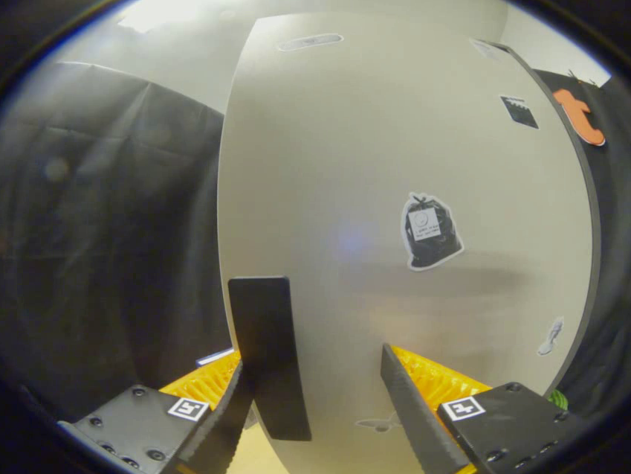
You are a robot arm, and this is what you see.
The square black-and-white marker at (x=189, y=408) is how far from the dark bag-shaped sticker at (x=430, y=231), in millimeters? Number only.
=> 164
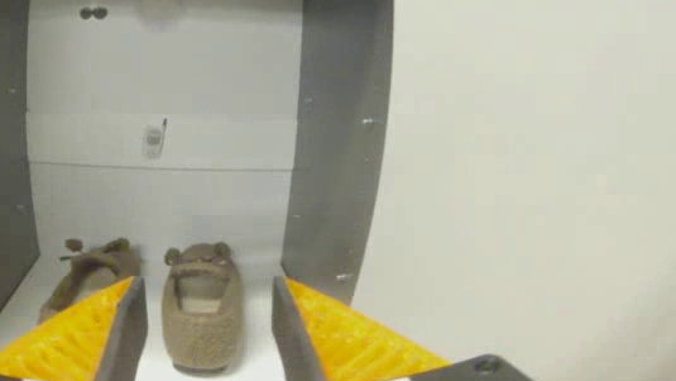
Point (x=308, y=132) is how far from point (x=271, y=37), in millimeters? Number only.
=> 146
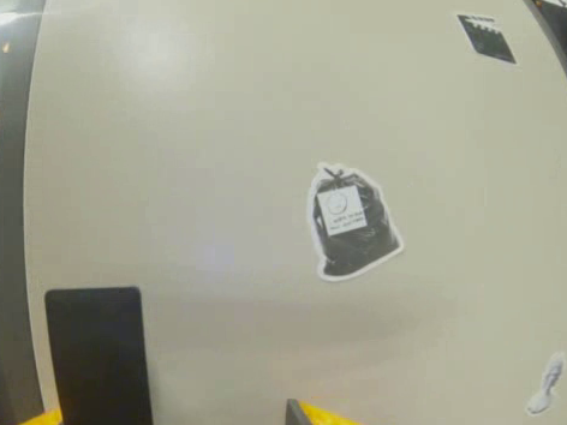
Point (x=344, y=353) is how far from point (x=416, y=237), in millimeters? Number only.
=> 61
